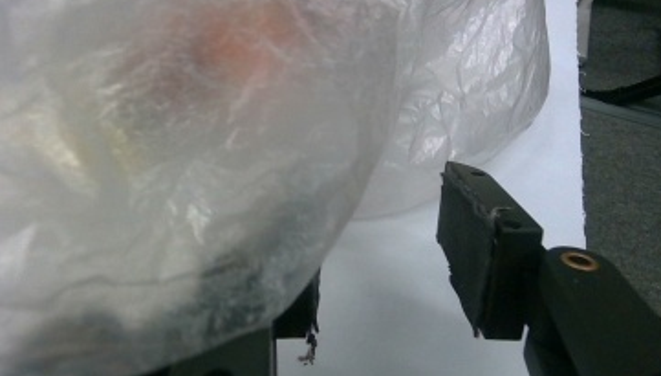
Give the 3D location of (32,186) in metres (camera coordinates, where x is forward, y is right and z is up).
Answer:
(0.107, -0.079, 0.001)

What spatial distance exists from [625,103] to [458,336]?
1322 mm

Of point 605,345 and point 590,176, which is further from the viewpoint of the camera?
point 590,176

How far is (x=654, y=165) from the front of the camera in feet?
3.369

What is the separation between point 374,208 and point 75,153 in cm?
12.2

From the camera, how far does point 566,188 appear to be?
205 mm

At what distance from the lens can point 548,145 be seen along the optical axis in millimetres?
223

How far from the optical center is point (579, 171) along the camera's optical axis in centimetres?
21.1

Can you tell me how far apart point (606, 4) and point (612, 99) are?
2.165ft

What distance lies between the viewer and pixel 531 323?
0.072 m

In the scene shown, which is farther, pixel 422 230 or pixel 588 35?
pixel 588 35

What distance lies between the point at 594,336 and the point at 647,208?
1166 millimetres

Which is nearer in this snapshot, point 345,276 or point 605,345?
point 605,345

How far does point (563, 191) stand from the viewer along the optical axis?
0.204 metres

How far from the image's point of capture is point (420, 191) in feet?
0.610

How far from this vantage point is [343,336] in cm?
16.1

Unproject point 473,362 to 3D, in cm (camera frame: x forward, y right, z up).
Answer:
(15.4, 5.6, -6.8)

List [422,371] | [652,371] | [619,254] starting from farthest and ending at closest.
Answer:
[619,254] → [422,371] → [652,371]

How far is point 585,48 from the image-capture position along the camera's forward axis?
130.5 cm

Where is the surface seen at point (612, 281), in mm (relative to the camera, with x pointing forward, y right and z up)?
(63, 46, -15)

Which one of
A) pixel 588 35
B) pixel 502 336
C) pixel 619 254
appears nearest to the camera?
pixel 502 336

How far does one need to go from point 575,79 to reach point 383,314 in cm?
21.1
